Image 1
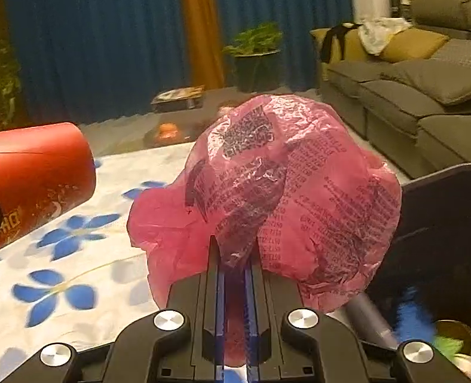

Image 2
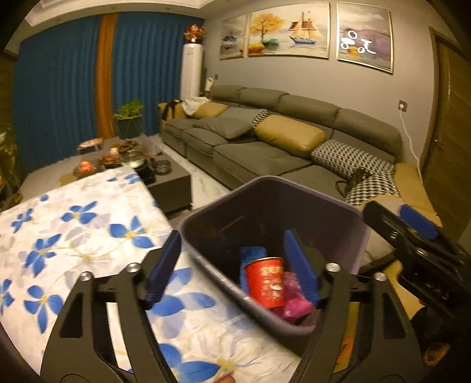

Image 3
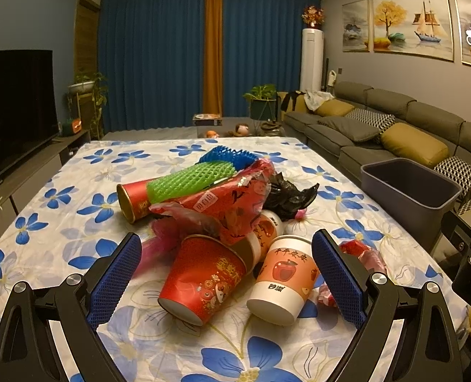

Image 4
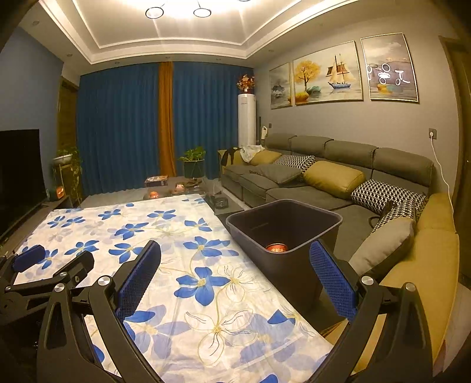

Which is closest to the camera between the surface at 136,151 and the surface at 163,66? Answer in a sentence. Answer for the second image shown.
Pretty sure it's the surface at 136,151.
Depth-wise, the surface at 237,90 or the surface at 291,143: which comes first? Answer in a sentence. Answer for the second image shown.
The surface at 291,143 is closest.
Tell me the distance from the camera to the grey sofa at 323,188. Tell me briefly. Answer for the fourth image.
About 158 centimeters.
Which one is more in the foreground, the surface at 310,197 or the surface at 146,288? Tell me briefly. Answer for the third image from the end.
The surface at 146,288.
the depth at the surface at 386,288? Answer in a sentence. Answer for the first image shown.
It's roughly 38 centimeters from the lens.
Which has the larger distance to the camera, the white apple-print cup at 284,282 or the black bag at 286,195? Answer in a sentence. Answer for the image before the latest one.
That would be the black bag.
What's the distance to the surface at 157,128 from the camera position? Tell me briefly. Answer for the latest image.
Roughly 293 centimeters from the viewpoint.
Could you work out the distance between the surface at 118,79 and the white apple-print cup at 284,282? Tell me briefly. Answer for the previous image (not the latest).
roughly 347 centimeters
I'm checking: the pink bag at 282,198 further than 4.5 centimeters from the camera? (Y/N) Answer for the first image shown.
Y
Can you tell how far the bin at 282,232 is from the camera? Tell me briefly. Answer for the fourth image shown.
56 centimeters from the camera.
